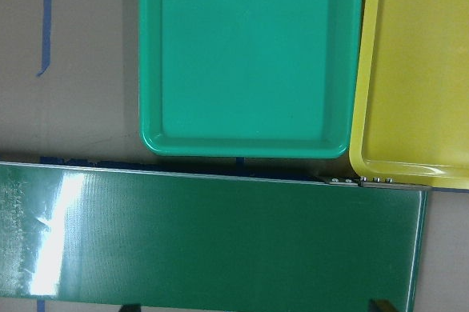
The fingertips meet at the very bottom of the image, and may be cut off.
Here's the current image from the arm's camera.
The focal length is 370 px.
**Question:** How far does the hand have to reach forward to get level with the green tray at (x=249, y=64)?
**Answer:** 310 millimeters from the fingertips.

